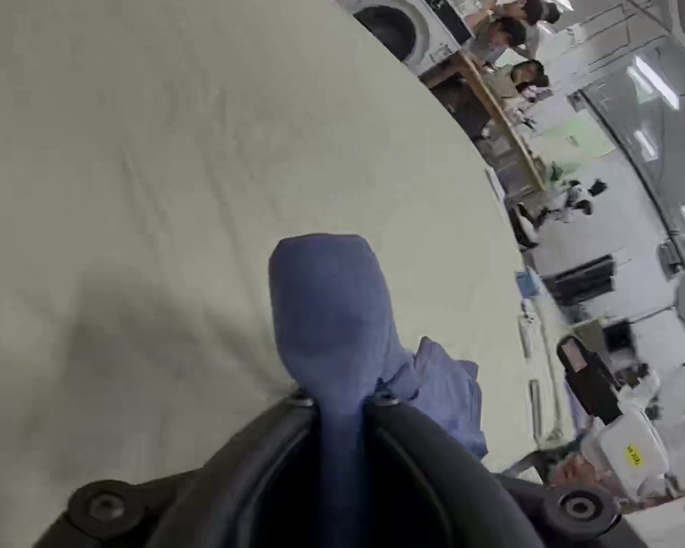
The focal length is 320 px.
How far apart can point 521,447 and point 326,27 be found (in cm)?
101.3

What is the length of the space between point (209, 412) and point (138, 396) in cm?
4.8

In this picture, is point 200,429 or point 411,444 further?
point 200,429

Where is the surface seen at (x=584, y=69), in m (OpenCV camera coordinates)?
(5.076, -4.038, 4.463)

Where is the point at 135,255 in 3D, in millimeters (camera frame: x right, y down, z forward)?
(-133, -9, 179)

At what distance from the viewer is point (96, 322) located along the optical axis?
15.1cm

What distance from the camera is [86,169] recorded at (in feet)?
0.525

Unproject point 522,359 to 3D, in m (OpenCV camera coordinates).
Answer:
(0.461, 0.232, 0.739)

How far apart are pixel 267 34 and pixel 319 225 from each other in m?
0.300

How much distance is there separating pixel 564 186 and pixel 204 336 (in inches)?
184.91

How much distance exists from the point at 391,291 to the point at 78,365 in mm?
322

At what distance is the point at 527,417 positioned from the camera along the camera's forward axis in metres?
0.661

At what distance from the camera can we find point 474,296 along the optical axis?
59.6 cm

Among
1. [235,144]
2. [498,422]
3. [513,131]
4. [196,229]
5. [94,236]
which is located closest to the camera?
[94,236]

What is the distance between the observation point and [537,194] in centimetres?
235.4

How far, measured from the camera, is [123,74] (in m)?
0.188

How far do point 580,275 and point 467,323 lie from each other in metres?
6.257

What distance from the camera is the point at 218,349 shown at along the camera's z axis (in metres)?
0.208

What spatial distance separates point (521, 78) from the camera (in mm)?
1984

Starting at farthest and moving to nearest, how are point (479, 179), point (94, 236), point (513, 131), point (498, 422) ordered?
point (513, 131), point (479, 179), point (498, 422), point (94, 236)

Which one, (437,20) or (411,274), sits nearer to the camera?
(411,274)

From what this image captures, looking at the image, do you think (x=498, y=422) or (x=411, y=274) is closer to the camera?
(x=411, y=274)

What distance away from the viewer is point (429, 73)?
146.7 cm
